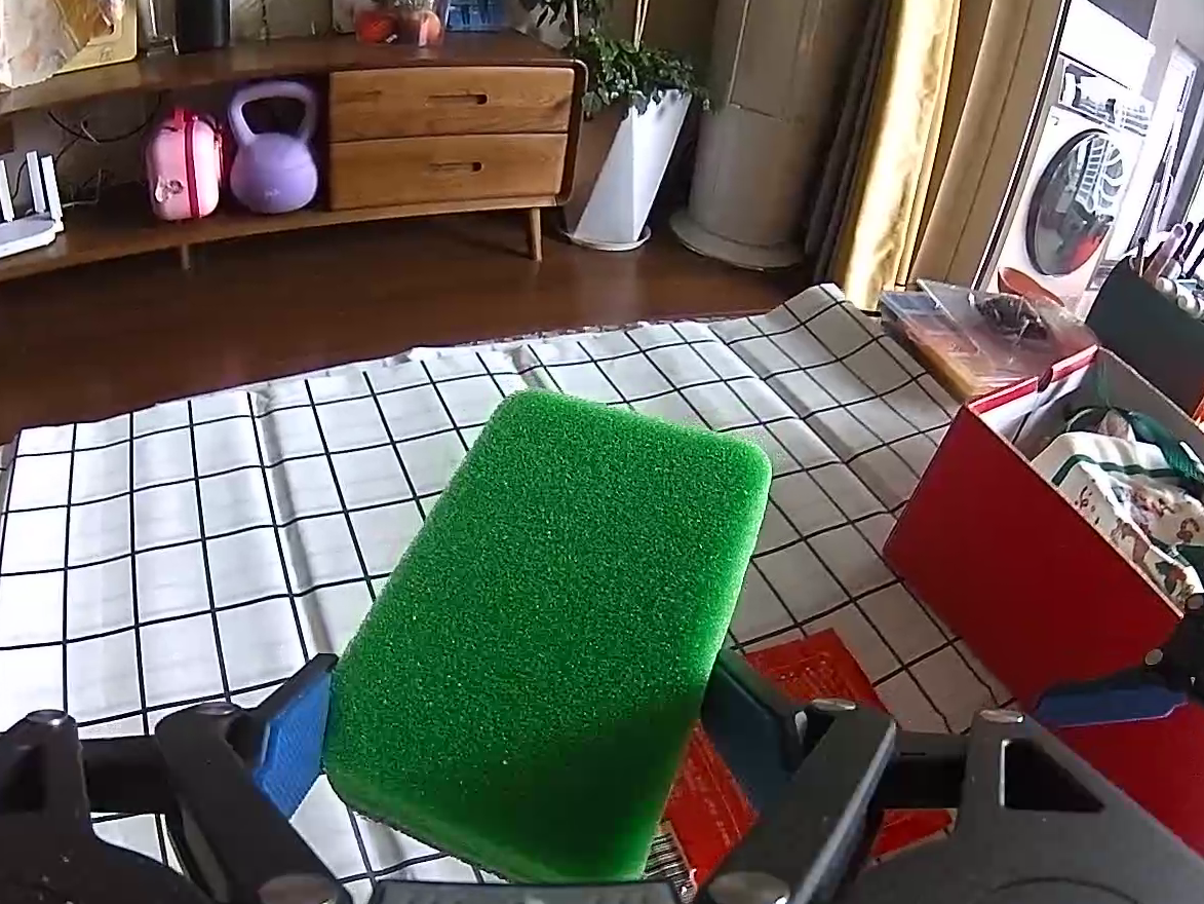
Quick one: is the green sponge near (x=518, y=686) under 3 in wide?
Yes.
